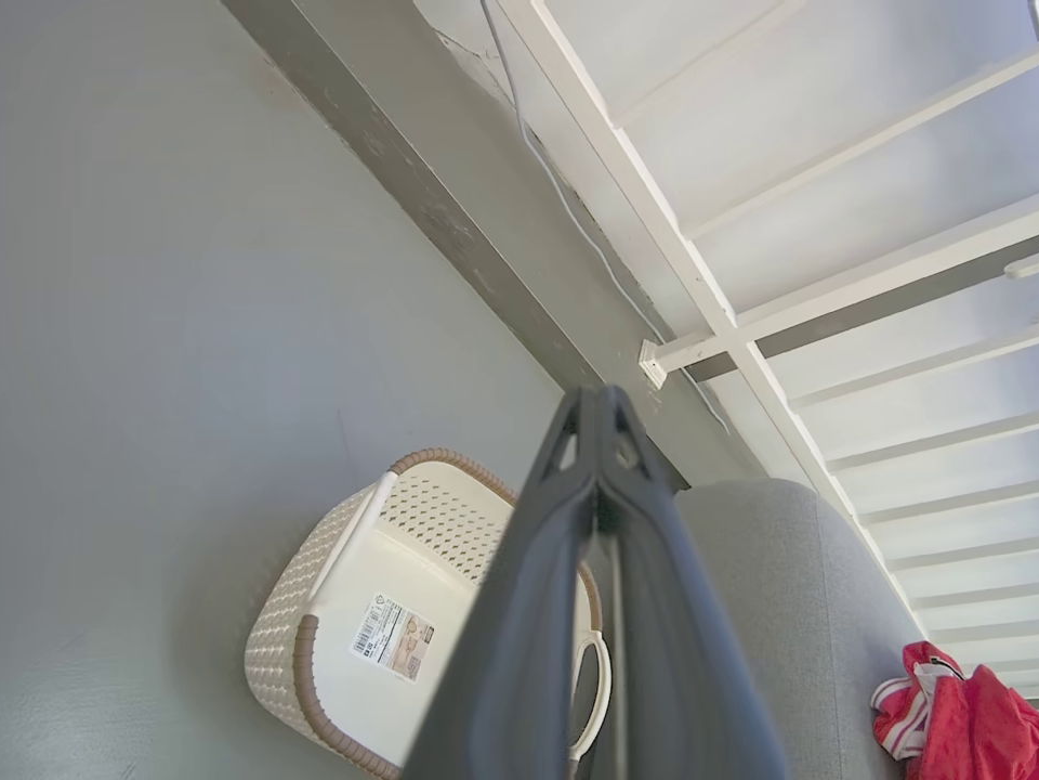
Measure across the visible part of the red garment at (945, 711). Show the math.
Real size ≈ 14.0 cm
Opposite edges: (880, 711), (1038, 711)
Apparent size = 1038 - 880 = 158 px
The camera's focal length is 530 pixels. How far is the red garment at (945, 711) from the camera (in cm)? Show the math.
Depth = focal length * real size / apparent size = 530 * 14.0 / 158 = 47.0 cm
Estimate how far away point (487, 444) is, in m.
0.697
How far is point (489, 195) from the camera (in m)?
0.756
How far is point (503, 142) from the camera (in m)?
0.835
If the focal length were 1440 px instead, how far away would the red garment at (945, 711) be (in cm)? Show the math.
Depth = focal length * real size / apparent size = 1440 * 14.0 / 158 = 127.6 cm
